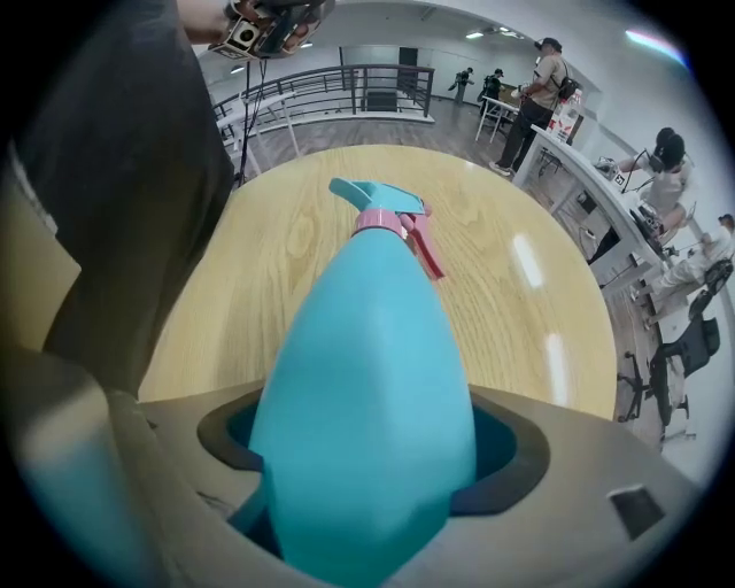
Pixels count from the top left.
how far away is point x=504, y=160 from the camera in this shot The depth is 1.80 m.
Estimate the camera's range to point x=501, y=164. Somewhere near 1.88 m.
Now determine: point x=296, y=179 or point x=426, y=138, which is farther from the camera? Point x=426, y=138 is further away.
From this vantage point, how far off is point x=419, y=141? Depth: 2.38 m.
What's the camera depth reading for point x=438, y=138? It's roughly 2.49 m from the lens.
